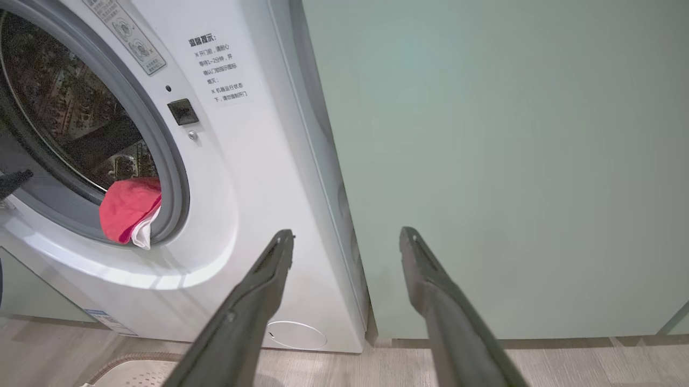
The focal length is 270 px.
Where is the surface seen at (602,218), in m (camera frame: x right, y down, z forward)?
(0.244, 0.022, 0.239)

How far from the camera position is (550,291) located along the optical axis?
0.310 metres

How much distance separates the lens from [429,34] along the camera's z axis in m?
0.169

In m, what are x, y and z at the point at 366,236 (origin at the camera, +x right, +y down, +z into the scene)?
(0.023, 0.045, 0.287)

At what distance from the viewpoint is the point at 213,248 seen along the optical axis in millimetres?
363

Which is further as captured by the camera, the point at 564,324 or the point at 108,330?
the point at 108,330

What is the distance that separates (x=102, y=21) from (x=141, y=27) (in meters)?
0.038

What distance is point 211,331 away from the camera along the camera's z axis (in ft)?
0.202

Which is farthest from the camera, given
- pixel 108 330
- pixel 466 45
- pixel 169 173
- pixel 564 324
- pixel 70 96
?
pixel 108 330

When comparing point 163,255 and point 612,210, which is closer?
point 612,210

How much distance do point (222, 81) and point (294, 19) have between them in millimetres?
73

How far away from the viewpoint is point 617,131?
19.0 cm

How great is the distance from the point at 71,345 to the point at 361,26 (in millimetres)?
1001

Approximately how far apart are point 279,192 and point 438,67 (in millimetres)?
175

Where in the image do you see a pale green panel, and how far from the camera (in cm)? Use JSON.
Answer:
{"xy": [485, 162], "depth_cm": 21.8}

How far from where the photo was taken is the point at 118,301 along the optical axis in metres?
0.481

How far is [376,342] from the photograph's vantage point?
0.495 metres

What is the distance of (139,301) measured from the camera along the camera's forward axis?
461mm

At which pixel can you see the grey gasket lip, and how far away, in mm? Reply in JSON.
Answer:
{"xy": [174, 188], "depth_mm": 302}
